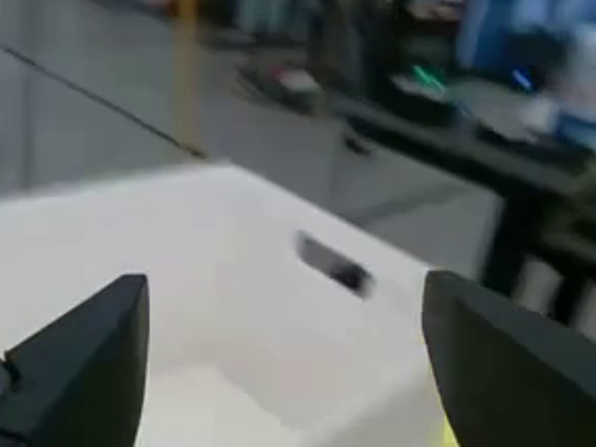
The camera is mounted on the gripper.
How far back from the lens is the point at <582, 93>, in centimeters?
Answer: 123.6
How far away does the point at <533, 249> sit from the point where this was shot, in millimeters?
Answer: 1161
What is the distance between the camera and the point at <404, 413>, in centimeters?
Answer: 42.7
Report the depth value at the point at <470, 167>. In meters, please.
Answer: 1.182
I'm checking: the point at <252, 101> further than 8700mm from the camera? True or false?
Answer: false
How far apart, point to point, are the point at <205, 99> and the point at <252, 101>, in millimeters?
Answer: 377
